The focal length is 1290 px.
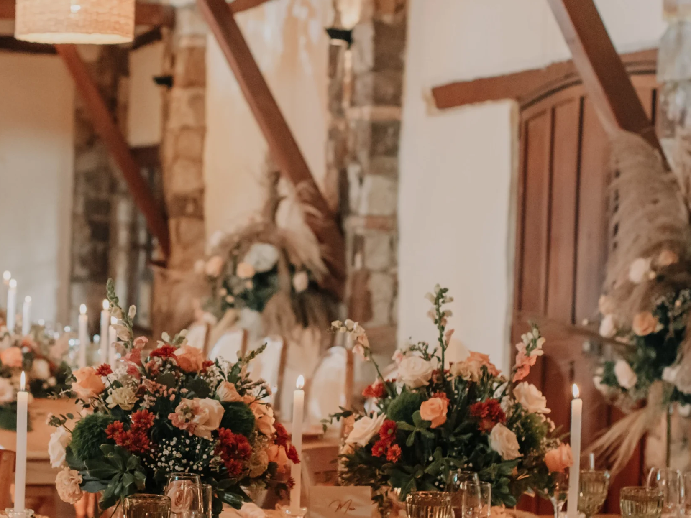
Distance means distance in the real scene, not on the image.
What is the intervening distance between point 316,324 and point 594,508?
4.25 metres

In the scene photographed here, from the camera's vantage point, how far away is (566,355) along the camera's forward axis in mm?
5627

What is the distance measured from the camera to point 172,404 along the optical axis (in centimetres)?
241

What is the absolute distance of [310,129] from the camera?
7.73 meters

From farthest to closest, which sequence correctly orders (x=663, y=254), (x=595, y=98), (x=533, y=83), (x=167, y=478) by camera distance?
(x=533, y=83), (x=595, y=98), (x=663, y=254), (x=167, y=478)

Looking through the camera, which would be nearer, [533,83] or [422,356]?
[422,356]

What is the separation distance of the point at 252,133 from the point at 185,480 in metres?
6.64

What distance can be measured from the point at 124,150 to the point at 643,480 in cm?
600

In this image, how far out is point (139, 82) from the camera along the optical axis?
10975mm

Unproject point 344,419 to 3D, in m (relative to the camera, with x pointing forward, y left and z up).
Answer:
(2.94, 0.00, -0.37)

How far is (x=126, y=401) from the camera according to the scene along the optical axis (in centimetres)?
240

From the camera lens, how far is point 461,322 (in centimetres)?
649

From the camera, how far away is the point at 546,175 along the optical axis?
5839 millimetres

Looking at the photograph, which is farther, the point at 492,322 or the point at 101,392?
the point at 492,322

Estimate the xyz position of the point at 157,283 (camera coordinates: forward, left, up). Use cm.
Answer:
(979, 143, -19)

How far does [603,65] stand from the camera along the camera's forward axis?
473 centimetres

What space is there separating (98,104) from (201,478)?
25.9 feet

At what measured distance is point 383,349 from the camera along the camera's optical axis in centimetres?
697

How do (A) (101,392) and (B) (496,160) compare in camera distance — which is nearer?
(A) (101,392)

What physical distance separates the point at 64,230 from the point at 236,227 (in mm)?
4857

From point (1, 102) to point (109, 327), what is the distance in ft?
28.5

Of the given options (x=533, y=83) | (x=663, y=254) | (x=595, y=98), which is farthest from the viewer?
(x=533, y=83)

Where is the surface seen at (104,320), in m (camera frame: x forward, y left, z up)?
(3.21, 0.60, -0.15)
